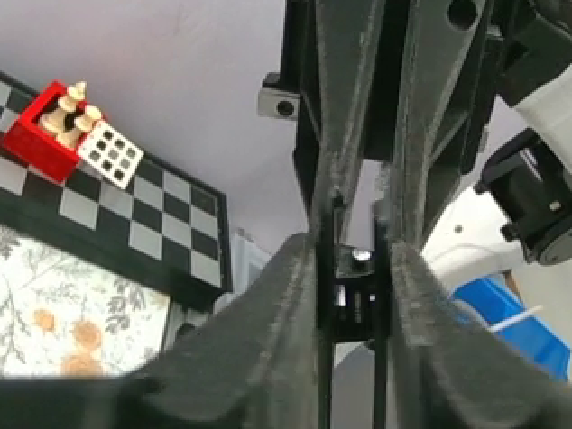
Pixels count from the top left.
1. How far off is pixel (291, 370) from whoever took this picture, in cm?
8.6 cm, roughly.
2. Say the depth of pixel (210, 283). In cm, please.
The depth is 73.6 cm.
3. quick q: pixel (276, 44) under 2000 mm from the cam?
Yes.
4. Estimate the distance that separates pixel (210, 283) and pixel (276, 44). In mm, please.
Straight line: 257 mm.
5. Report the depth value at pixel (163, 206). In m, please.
It's 0.765 m away.
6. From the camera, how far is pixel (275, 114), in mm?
Close to 243 mm.
